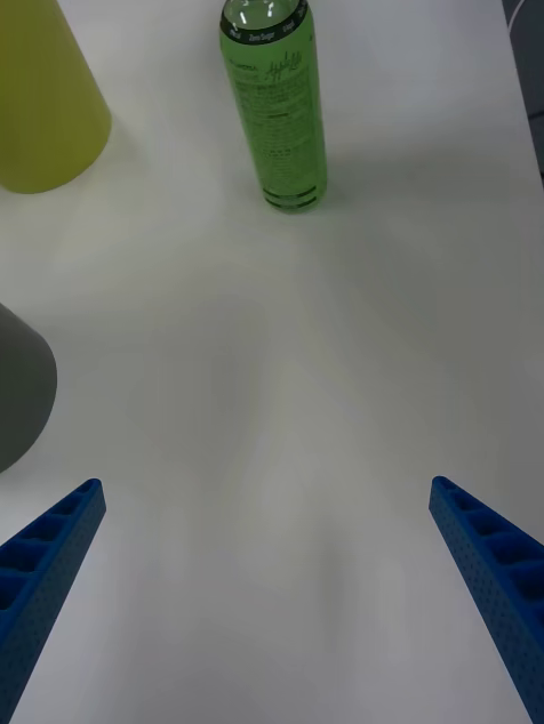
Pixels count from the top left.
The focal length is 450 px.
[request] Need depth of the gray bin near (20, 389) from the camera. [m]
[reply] 0.356
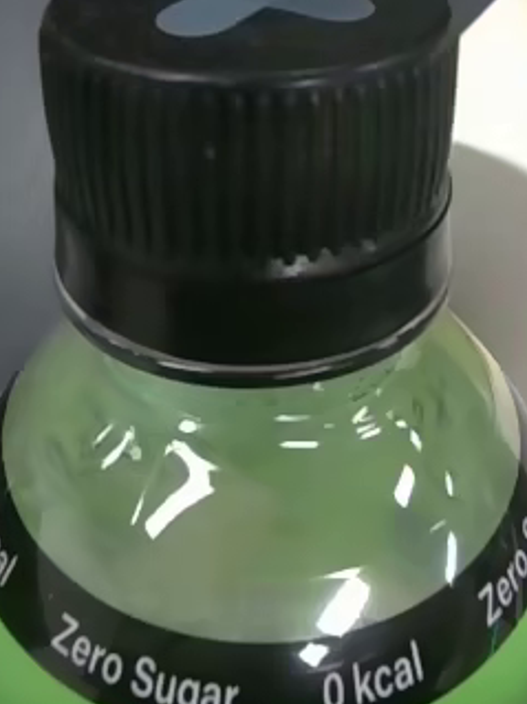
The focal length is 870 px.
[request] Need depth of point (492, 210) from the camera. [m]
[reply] 0.330
